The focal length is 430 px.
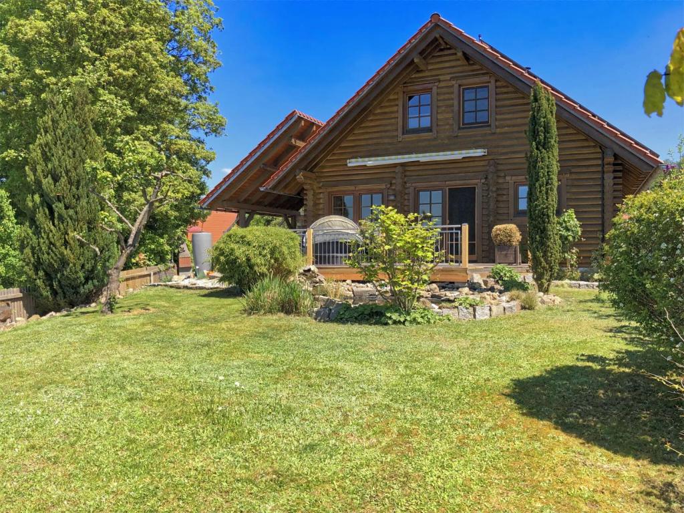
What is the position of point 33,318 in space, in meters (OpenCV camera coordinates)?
(-8.21, 1.64, 11.45)

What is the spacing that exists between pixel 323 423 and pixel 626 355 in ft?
14.1

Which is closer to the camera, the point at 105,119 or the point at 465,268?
the point at 465,268

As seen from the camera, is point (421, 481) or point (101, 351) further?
point (101, 351)

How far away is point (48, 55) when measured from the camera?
17.5 m

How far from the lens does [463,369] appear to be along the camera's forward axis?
533 cm

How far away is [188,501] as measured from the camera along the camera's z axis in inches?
112

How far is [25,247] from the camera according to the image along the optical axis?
11.5 metres

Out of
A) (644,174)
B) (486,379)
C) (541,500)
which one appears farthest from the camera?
(644,174)

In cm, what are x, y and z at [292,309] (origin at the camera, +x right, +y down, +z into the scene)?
(-109, 117, 947)

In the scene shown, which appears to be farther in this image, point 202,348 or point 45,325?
point 45,325

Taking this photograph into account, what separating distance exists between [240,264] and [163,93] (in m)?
11.7

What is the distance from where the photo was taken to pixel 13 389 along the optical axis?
16.5ft

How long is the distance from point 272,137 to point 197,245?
6.88m

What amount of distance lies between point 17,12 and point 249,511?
83.2 feet

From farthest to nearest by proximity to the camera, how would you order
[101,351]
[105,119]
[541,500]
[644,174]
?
[105,119]
[644,174]
[101,351]
[541,500]

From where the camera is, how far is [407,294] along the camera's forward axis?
8.39m

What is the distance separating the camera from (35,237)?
11.4m

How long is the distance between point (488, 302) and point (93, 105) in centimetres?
1705

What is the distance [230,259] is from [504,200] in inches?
349

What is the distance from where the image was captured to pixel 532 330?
285 inches

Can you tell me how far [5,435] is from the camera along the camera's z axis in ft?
12.6

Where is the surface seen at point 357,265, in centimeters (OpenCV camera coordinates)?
(31, 18, 860)
